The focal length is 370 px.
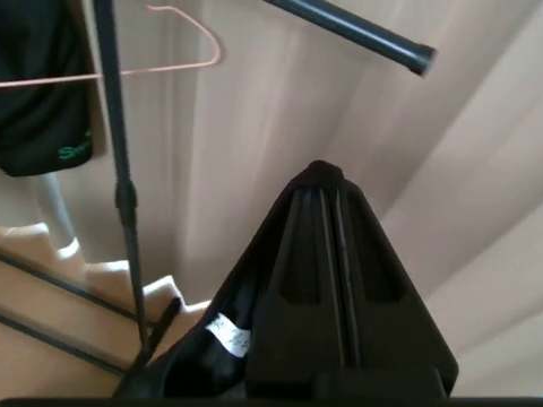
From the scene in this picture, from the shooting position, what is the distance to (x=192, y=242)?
984 mm

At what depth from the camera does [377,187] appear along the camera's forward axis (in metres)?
0.63

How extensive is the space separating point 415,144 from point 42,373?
123.9 centimetres

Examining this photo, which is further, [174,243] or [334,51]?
[174,243]

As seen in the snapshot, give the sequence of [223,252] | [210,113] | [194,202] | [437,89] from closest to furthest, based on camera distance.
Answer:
[437,89] → [210,113] → [194,202] → [223,252]

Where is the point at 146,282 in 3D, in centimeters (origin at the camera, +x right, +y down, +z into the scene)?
(-43.4, 27.7, 132.9)

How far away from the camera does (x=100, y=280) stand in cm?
135.4

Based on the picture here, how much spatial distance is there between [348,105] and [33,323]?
1.23 m

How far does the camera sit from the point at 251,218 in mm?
928

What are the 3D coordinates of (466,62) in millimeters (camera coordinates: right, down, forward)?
(242, -174, 435)

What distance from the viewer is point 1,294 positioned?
126.1cm

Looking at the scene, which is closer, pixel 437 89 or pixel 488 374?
pixel 437 89

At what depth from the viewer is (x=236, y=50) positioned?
1.858 ft

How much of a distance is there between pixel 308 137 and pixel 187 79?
228 millimetres

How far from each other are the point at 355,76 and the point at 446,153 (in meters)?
0.17

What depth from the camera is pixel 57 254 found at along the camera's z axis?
138.3 cm

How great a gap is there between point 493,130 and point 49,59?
2.270 feet

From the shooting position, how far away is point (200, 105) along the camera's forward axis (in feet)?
2.12

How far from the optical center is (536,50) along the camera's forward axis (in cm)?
38.7

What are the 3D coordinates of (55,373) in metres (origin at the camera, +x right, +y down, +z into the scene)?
(-0.645, 0.513, 1.150)

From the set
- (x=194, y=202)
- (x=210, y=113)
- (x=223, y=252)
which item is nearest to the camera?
(x=210, y=113)

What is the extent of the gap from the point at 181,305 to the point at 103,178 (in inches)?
22.25

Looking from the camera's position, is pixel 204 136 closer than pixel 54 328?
Yes
